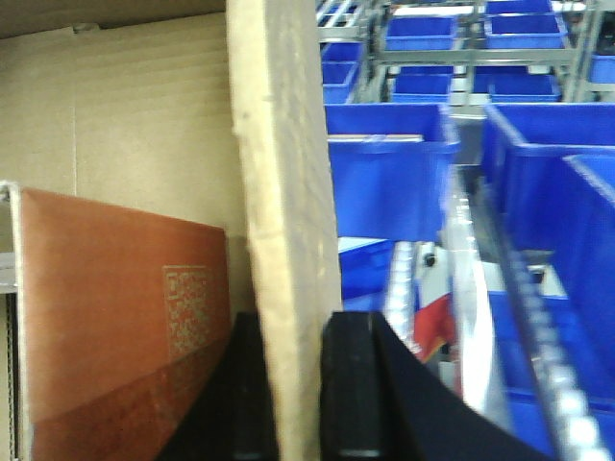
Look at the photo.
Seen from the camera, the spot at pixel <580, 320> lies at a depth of 60.3 cm.
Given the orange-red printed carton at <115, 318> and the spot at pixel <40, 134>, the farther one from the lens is the spot at pixel <40, 134>.
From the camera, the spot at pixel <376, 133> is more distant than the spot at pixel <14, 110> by 72.2 cm.
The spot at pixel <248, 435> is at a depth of 7.4 cm.
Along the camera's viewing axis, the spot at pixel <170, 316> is 16.5 cm out.
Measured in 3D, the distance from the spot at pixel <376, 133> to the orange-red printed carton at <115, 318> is 94.5 cm.
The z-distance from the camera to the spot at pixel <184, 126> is 28.6 cm.
